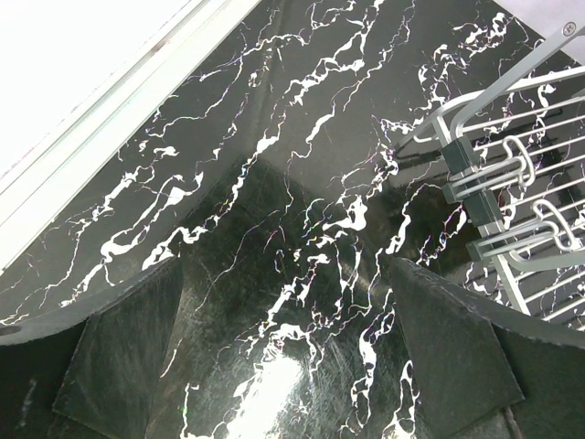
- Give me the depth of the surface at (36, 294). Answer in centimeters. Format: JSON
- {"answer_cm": 30.6}
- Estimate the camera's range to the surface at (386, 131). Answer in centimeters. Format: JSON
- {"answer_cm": 42.2}
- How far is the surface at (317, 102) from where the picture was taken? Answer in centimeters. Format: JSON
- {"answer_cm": 41.2}
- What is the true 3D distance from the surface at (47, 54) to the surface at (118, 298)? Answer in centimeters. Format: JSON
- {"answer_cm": 33.9}
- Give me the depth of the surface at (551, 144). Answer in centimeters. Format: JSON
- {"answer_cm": 47.1}
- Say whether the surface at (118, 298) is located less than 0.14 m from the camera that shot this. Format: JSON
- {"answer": true}
